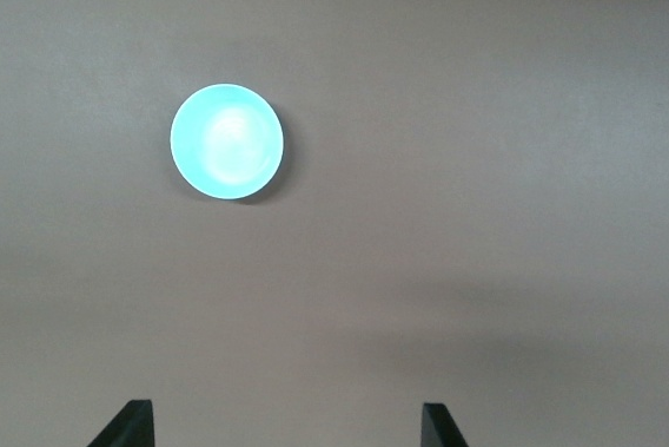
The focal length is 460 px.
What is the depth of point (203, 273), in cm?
55.1
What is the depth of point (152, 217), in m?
0.539
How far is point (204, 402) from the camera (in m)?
0.580
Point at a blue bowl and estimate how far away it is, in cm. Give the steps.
Pixel: (226, 142)
Endpoints: (226, 84), (226, 199)
Apparent size = 199 − 84 = 115 px
Real size ≈ 12.4 cm
Distance from the camera = focal length × real size ÷ apparent size = 460 × 12.4 ÷ 115 = 49.6 cm
